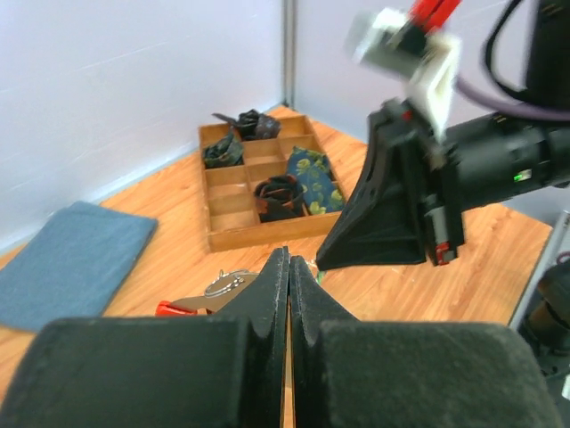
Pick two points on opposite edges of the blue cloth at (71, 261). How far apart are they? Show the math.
Actual size ≈ 23.2 cm
Opposite edges: (25, 329), (107, 209)
Size in the image = √((107 − 25)² + (329 − 209)²) = 145 px
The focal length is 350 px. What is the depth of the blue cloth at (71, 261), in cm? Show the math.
Distance = focal length × actual size ÷ size in the image = 350 × 23.2 ÷ 145 = 56.0 cm
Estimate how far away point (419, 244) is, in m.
0.237
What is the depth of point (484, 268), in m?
0.591
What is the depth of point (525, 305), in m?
0.539
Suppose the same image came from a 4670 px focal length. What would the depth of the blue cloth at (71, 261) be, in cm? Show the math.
Distance = focal length × actual size ÷ size in the image = 4670 × 23.2 ÷ 145 = 747.2 cm
